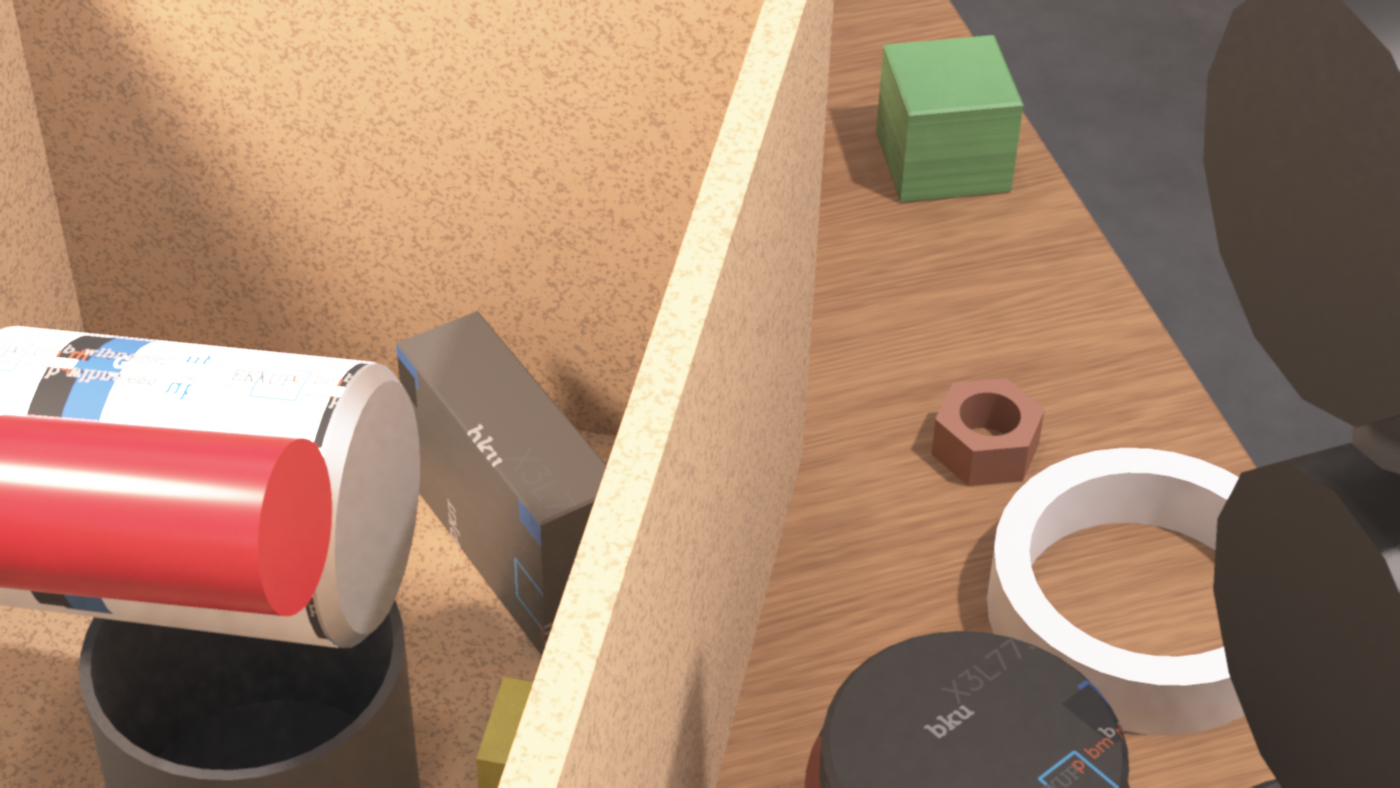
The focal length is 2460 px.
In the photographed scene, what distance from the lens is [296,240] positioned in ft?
2.602

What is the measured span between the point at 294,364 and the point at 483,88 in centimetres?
13.9

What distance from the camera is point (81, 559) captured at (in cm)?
57.0

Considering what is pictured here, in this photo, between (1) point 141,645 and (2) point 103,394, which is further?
(1) point 141,645

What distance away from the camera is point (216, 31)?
0.739 meters

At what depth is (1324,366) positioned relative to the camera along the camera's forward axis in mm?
508

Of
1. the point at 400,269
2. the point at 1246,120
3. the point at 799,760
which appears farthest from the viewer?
the point at 400,269

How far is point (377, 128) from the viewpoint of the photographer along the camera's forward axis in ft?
2.469

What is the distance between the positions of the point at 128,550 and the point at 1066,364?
39.3 cm

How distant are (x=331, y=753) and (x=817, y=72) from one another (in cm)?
22.8

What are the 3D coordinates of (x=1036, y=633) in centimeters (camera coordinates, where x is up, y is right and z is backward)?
(-7.2, 10.1, -74.0)

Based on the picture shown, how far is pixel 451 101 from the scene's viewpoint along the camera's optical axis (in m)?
0.739

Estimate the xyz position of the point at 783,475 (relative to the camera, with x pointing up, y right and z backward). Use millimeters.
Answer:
(-26, 26, -774)

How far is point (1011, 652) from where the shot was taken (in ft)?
2.078

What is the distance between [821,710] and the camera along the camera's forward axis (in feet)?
2.453

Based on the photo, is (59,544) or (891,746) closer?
(59,544)

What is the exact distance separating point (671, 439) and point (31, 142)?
33.6 cm
